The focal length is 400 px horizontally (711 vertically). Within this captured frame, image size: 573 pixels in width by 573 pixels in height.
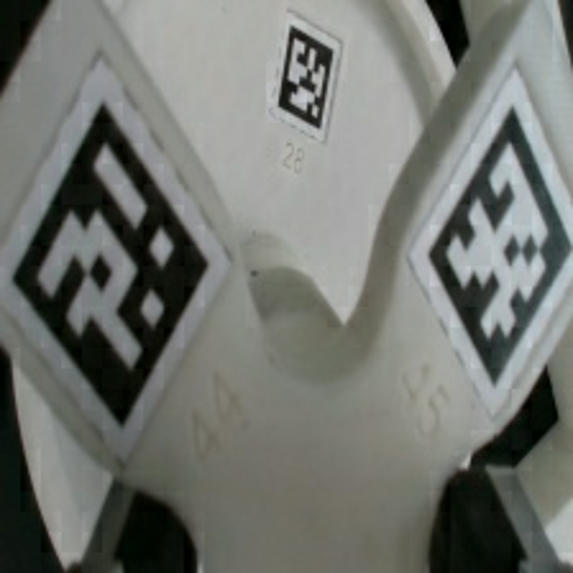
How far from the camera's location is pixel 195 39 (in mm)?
190

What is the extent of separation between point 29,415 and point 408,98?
0.662 feet

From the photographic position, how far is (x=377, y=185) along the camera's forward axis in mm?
212

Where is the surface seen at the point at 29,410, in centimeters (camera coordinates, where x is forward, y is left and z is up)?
(18.5, 11.9, -3.3)

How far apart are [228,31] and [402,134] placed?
0.093 metres

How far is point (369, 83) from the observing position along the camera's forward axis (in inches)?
8.08

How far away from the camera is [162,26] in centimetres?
18.7

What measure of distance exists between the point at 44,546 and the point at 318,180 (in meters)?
0.165

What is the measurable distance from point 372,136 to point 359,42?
27 mm

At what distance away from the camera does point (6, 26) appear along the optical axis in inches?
6.66

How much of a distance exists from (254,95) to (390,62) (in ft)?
0.229

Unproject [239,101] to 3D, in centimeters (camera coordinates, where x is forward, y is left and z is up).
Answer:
(19.6, 2.5, 4.9)

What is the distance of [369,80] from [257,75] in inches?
2.25

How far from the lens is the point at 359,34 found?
202 mm

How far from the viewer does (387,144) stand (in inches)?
8.28

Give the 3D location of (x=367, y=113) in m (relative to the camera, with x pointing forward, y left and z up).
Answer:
(0.207, -0.039, 0.048)

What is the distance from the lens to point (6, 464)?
18.5 centimetres

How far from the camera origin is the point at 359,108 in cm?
20.6
